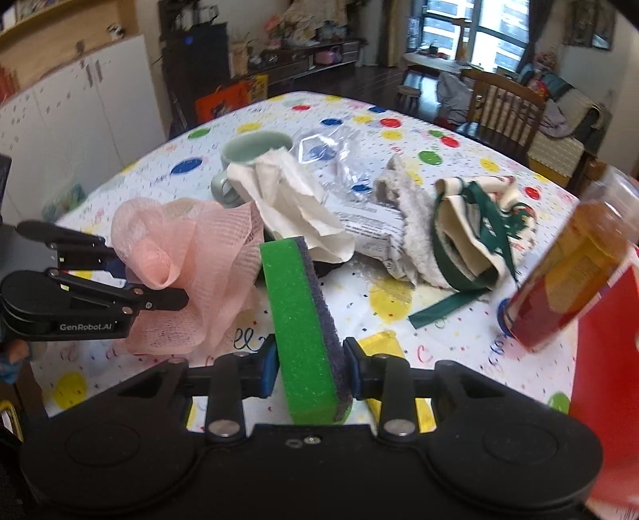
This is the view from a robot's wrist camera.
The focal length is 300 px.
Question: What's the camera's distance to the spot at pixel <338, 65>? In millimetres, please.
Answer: 3279

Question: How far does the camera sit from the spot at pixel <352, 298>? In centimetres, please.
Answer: 28

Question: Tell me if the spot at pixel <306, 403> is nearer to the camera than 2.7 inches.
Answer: Nope

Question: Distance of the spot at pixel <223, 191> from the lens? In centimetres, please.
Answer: 29

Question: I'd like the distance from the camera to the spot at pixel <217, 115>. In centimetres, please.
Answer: 207

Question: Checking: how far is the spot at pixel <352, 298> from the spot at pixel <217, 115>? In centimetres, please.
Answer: 235

